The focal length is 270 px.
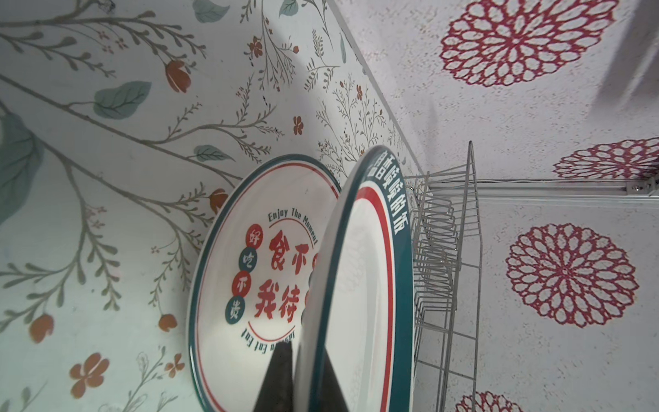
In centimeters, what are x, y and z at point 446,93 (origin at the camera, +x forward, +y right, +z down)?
(48.2, 19.2, -17.9)

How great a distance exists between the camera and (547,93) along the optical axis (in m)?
0.454

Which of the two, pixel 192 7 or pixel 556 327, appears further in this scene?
pixel 556 327

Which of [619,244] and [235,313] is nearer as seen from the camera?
[235,313]

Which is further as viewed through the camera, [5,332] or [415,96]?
[415,96]

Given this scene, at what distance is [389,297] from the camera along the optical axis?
0.225 m

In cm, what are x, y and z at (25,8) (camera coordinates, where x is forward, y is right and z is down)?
(9.4, -12.1, -7.4)

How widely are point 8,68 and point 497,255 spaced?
86.5cm

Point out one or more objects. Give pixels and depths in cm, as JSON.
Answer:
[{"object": "round teal-rimmed plate", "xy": [358, 296], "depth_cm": 19.2}]

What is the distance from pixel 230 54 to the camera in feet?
0.596

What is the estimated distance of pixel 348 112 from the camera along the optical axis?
1.098 ft

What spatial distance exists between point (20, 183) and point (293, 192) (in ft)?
0.555

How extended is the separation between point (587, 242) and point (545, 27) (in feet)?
1.719

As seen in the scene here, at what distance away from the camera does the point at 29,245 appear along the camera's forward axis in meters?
0.099

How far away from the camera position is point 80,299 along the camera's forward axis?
0.375 feet

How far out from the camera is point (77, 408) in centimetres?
11.6

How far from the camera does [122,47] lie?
124 mm

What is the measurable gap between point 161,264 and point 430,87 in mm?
472
